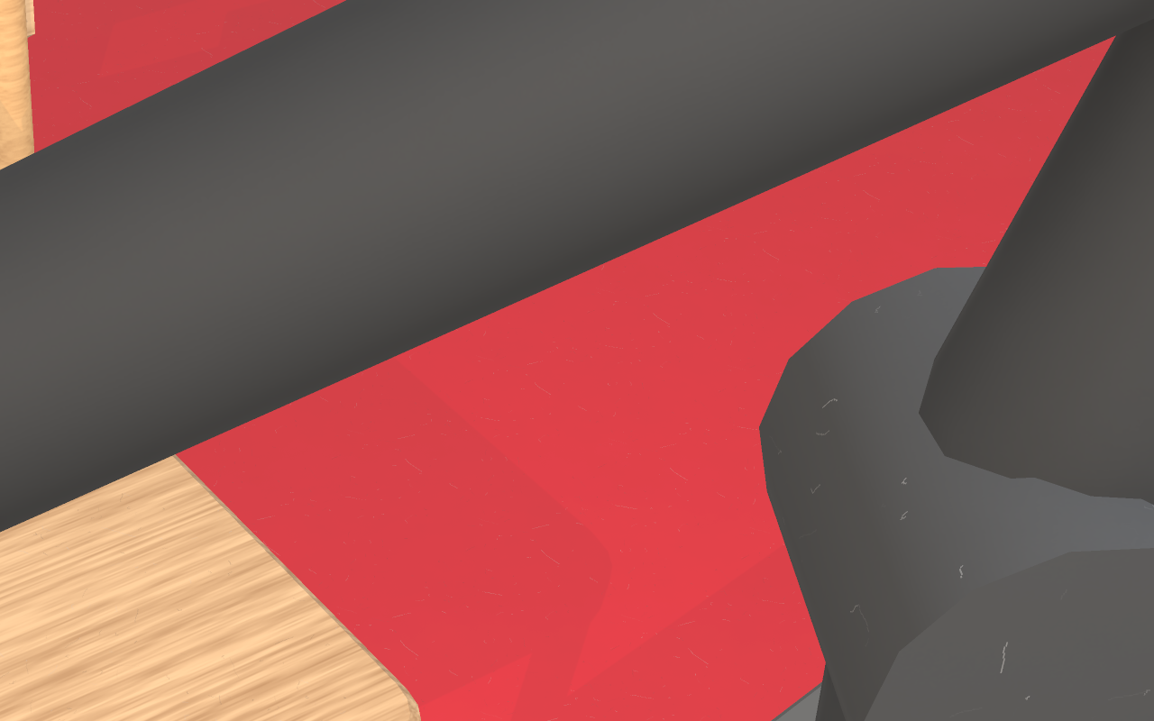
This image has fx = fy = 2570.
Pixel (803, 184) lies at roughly 262 centimetres from the camera.
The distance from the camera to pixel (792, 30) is 37 centimetres.
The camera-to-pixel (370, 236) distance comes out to 39 centimetres.
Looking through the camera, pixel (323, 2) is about 285 centimetres away.
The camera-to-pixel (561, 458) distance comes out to 224 centimetres.
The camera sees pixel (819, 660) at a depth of 205 centimetres.
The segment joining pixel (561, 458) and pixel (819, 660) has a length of 32 centimetres.
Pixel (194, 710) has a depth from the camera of 131 centimetres.
